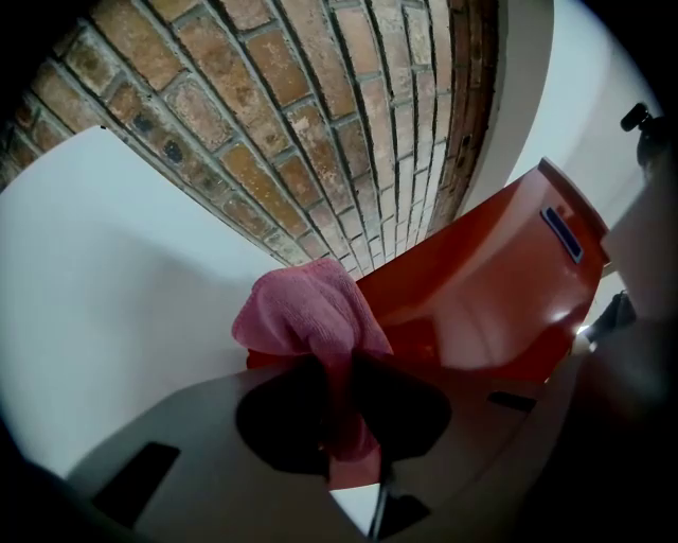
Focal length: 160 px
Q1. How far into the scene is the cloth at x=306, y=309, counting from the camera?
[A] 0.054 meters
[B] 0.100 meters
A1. [B]

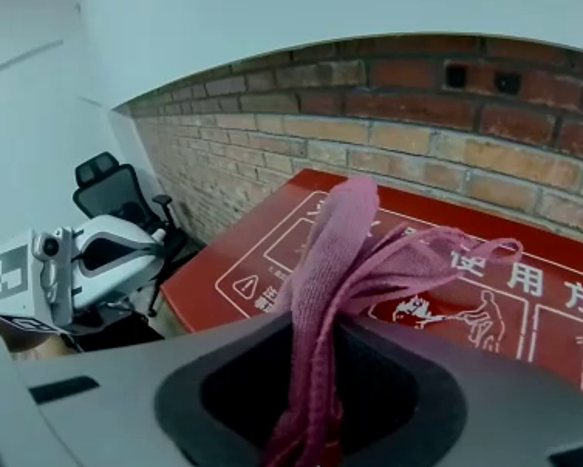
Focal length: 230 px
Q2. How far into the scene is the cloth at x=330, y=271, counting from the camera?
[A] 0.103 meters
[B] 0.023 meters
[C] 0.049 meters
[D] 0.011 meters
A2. [A]

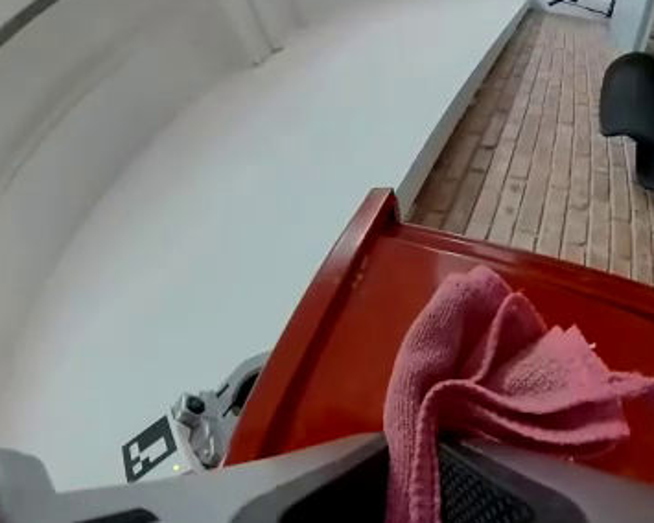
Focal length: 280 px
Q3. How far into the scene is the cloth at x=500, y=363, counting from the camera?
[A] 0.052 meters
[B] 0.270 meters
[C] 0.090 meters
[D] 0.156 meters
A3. [C]

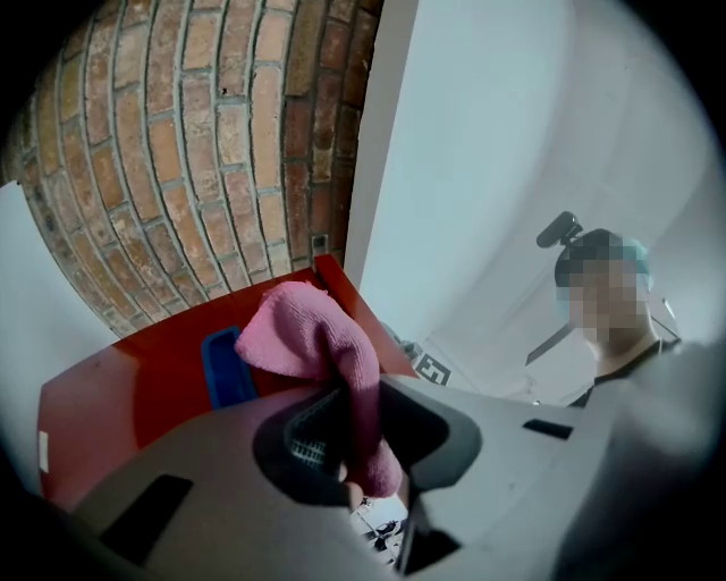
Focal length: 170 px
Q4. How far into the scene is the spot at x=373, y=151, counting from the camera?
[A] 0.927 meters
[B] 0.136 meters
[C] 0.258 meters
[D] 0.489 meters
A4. [C]

